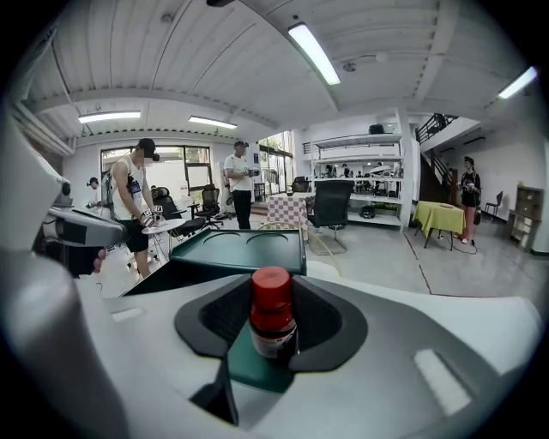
Q: Give me the depth of the point at (226, 208). Reply in plain English.
A: 4.54 m from the camera.
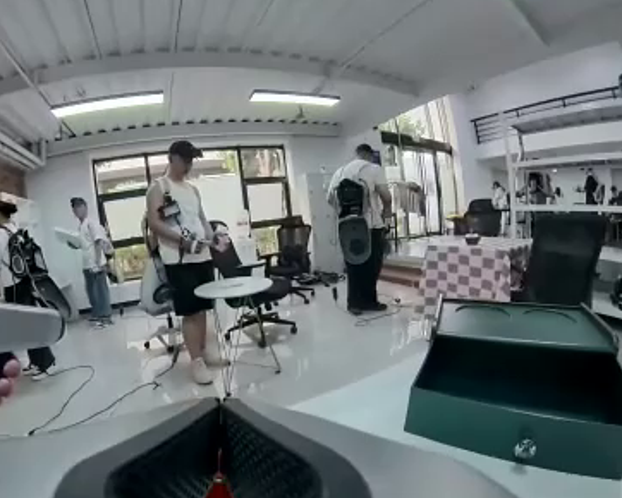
Q: Give me the depth of the point at (114, 129). Reply in plain English.
A: 3.26 m from the camera.
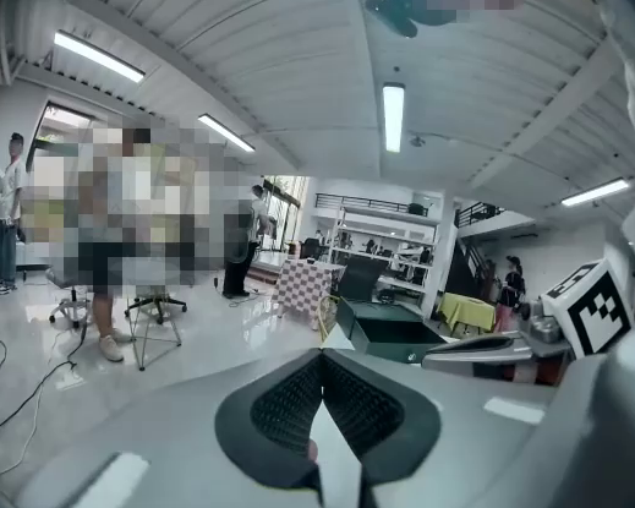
Q: Give me the depth of the point at (479, 164). Reply in plain English.
A: 2.38 m from the camera.
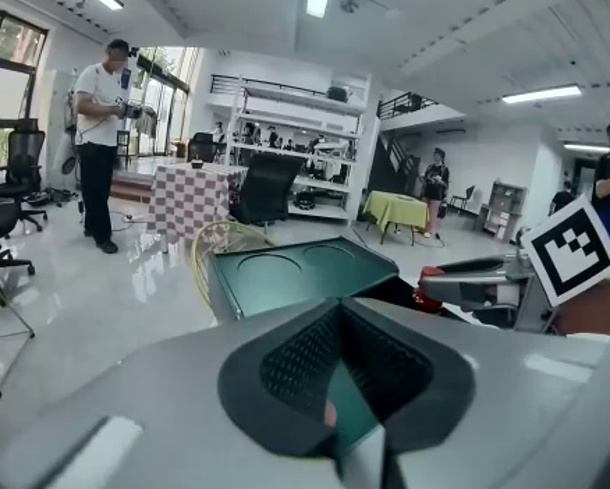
Q: Give me the depth of the point at (275, 300). Reply in plain English.
A: 0.24 m from the camera.
